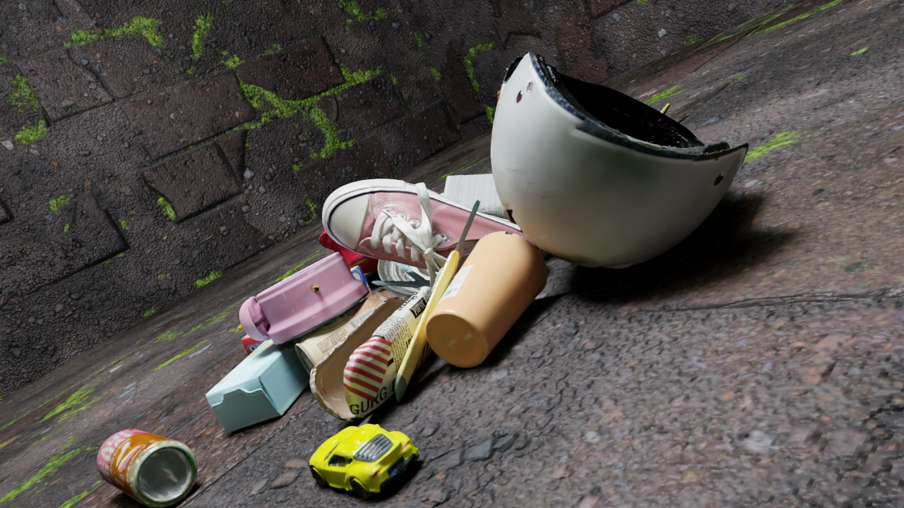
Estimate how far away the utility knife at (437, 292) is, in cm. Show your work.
Edge pixels: (478, 201), (396, 401)
True size parallel to the image plane ≈ 19.8 cm
Size in pixels = √((478 − 396)² + (401 − 201)²) = 216 px
Focal length ≈ 650 px
Distance = focal length × true size ÷ size in pixels = 650 × 19.8 ÷ 216 = 59.6 cm
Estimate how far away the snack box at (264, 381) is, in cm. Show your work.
Edge pixels: (221, 425), (297, 355)
True size parallel to the image plane ≈ 11.7 cm
Size in pixels = √((297 − 221)² + (425 − 355)²) = 103 px
Distance = focal length × true size ÷ size in pixels = 650 × 11.7 ÷ 103 = 73.8 cm
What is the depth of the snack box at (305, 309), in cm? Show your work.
Edge pixels: (243, 338), (364, 275)
True size parallel to the image plane ≈ 19.1 cm
Size in pixels = √((364 − 243)² + (338 − 275)²) = 136 px
Distance = focal length × true size ÷ size in pixels = 650 × 19.1 ÷ 136 = 91.3 cm
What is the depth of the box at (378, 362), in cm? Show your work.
Edge pixels: (316, 398), (431, 289)
True size parallel to the image plane ≈ 14.4 cm
Size in pixels = √((431 − 316)² + (398 − 289)²) = 158 px
Distance = focal length × true size ÷ size in pixels = 650 × 14.4 ÷ 158 = 59.2 cm
